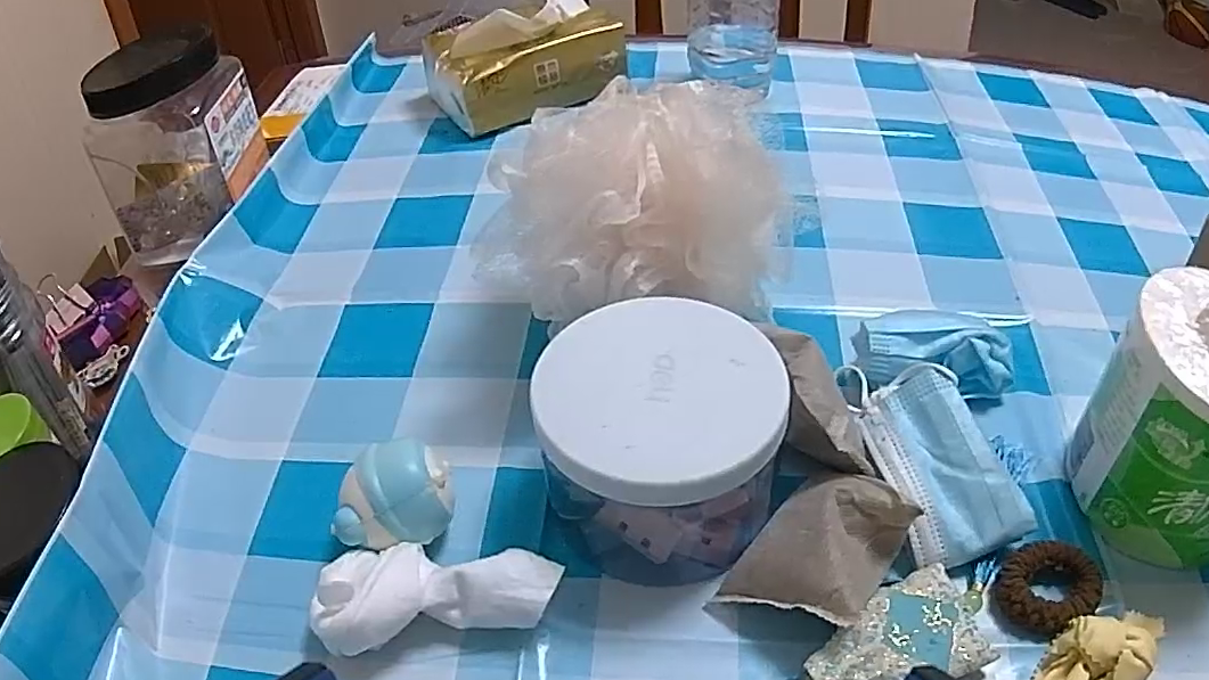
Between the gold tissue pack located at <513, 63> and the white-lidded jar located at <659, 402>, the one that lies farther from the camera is the gold tissue pack.
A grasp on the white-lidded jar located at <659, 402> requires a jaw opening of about 8.6 centimetres.
